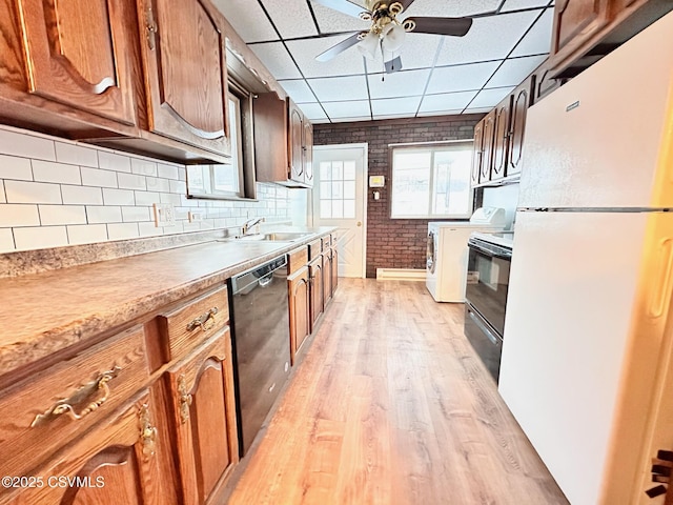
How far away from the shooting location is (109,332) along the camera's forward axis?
2.01ft

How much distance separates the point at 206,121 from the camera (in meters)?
1.36

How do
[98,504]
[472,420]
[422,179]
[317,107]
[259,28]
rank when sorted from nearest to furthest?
[98,504]
[472,420]
[259,28]
[317,107]
[422,179]

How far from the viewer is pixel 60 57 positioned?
740mm

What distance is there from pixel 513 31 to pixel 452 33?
30.5 inches

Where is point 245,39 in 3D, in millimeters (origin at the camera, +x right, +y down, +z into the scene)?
(-691, -1619, 2150)

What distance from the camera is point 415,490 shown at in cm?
119

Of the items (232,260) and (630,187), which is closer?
(630,187)

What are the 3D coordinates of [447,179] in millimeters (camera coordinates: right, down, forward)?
(1710, -1126, 4359)

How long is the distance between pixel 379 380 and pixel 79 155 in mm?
1990

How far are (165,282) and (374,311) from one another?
2.64 metres

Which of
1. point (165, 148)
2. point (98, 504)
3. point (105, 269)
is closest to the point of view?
point (98, 504)

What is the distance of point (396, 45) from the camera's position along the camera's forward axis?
170cm

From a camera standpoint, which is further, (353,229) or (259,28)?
(353,229)

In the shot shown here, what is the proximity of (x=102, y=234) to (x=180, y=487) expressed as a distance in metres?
0.99

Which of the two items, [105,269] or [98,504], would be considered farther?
[105,269]

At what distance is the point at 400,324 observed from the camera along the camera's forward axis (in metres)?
2.88

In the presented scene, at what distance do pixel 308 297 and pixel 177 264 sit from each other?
122cm

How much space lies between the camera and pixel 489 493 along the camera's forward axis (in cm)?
117

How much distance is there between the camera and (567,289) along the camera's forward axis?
111 centimetres

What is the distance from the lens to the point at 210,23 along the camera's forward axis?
1.39m

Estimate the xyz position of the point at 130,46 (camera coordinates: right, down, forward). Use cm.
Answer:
(-69, -69, 95)

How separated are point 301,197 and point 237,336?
3.46m
